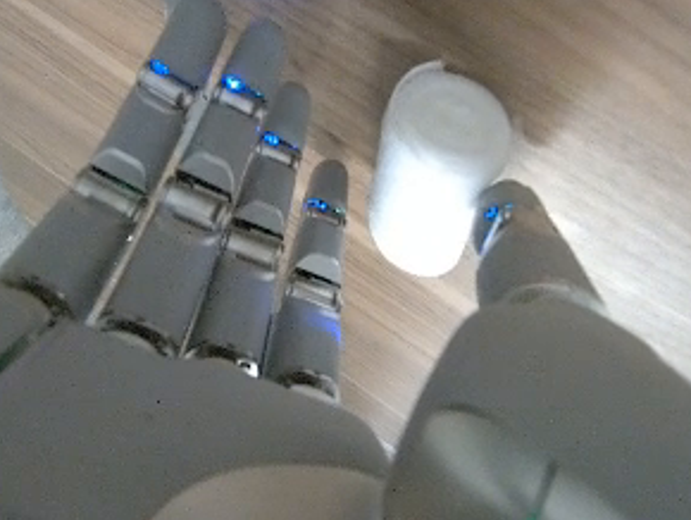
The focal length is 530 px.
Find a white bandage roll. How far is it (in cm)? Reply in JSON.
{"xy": [446, 130], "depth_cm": 13.2}
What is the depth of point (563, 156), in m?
0.15
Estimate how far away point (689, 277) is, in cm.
15.5
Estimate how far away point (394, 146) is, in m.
0.14
